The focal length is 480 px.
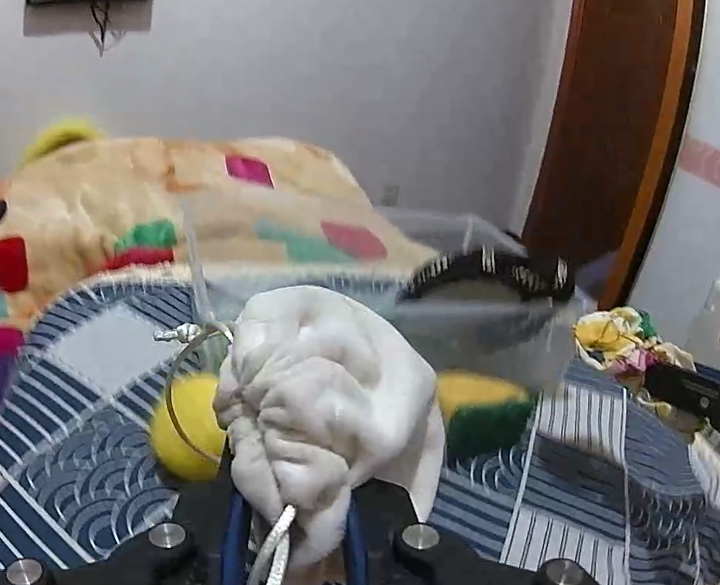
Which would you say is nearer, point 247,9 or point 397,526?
point 397,526

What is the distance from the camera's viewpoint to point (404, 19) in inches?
64.77

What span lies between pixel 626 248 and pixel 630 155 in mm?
831

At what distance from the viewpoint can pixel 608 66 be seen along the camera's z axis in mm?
1820

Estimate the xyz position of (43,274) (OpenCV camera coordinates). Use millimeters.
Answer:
(-427, -32, 543)

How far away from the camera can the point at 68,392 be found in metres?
0.227

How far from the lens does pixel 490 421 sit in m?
0.249

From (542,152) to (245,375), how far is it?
250.2 cm

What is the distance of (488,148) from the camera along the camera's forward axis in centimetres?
218.8

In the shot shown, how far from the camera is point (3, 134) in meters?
1.128

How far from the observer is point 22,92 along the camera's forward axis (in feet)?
3.615

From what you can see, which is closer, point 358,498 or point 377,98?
point 358,498

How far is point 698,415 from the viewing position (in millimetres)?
178

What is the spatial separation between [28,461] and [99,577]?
17.5cm

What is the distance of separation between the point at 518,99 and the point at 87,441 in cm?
237.4

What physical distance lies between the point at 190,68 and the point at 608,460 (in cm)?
155.6

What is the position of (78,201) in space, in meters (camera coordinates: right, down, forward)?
(-0.431, -0.150, 0.636)

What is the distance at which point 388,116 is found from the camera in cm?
183.4

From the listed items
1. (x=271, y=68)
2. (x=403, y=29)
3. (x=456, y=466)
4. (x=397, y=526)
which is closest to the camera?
(x=397, y=526)

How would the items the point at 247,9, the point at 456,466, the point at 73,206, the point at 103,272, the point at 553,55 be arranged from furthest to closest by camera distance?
the point at 553,55 → the point at 247,9 → the point at 73,206 → the point at 103,272 → the point at 456,466

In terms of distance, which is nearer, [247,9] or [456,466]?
[456,466]

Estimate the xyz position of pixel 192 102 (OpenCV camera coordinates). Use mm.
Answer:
(-539, -648, 1430)

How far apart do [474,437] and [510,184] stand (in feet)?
7.731
